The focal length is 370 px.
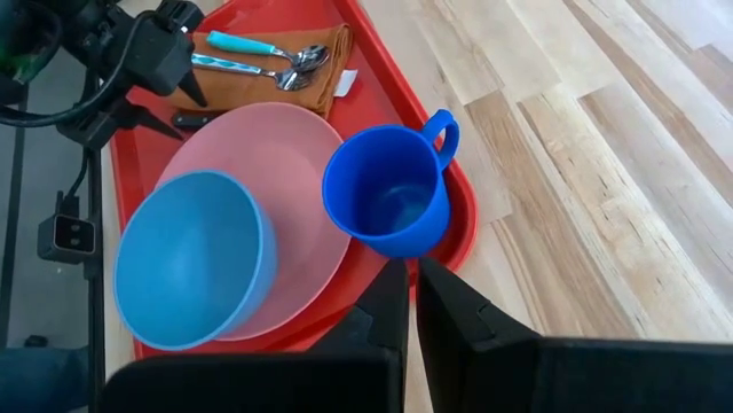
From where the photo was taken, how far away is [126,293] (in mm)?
329

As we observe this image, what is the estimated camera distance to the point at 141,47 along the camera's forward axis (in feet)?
1.067

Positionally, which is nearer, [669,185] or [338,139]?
[669,185]

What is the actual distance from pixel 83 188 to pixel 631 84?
0.629 metres

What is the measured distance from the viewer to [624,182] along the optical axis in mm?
299

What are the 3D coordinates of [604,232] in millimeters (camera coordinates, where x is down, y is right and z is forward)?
(20, 183, 292)

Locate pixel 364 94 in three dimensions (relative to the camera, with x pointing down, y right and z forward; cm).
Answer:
(-12.1, -0.8, 40.2)

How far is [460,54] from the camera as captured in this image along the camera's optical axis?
1.262 feet

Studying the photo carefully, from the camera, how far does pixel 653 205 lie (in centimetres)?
28.8

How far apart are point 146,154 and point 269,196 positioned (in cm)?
20.6

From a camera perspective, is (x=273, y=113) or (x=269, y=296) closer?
(x=269, y=296)

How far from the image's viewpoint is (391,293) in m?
0.079

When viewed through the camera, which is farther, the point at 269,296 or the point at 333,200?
the point at 269,296

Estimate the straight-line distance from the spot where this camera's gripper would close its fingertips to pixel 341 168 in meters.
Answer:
0.176

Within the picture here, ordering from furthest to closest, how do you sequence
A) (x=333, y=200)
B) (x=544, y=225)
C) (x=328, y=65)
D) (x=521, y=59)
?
(x=328, y=65)
(x=521, y=59)
(x=544, y=225)
(x=333, y=200)

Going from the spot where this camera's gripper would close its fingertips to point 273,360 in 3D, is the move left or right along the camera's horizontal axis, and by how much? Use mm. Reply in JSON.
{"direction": "left", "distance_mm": 20}

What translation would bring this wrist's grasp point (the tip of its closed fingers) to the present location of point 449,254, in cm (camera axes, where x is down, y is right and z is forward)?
(2.0, 5.3, 19.7)

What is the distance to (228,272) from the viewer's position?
0.355 metres

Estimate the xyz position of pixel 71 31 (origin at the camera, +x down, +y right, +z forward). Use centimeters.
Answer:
(-14.7, -25.1, 30.8)

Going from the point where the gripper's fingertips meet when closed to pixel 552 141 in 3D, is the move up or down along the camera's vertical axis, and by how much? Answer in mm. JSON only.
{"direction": "up", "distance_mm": 76}

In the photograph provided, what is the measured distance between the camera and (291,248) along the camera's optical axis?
0.359 meters

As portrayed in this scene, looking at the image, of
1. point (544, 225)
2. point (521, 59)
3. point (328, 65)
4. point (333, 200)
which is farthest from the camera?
point (328, 65)

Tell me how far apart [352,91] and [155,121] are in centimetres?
21.4

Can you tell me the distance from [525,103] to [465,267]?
16.4 centimetres

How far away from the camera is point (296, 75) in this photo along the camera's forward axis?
42.0 centimetres

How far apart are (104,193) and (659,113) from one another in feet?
1.988

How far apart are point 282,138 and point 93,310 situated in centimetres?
29.1
